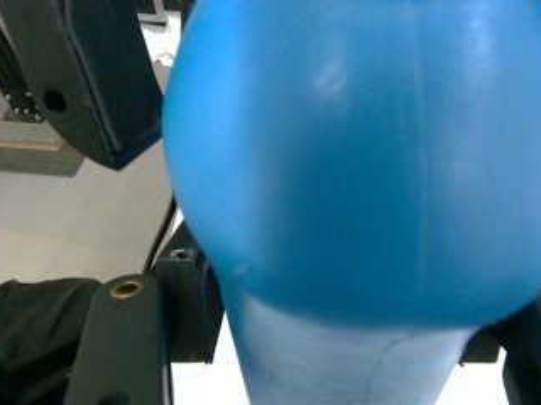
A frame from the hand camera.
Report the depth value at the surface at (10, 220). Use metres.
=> 1.192 m
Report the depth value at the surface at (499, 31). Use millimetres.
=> 43 mm
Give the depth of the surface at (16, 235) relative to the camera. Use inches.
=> 45.5 in
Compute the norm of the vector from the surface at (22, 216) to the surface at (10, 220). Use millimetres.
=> 34 mm
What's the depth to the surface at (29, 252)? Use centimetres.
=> 112.0 cm
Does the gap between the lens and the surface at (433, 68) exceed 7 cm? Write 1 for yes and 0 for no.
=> 0
